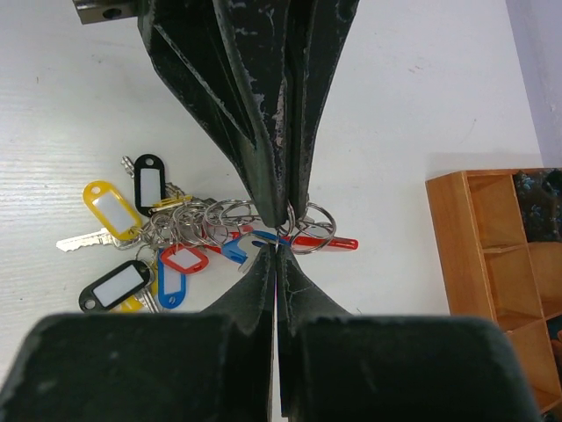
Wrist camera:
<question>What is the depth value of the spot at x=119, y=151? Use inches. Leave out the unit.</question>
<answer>10.0</answer>
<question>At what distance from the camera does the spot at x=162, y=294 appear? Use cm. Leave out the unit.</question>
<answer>24.8</answer>
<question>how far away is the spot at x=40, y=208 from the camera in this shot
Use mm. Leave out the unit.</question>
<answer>227</answer>
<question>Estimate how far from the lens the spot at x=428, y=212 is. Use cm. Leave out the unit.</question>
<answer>38.9</answer>
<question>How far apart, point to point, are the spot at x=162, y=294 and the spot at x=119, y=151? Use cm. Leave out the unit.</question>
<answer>11.0</answer>
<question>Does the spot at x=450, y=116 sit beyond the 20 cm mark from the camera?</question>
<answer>yes</answer>
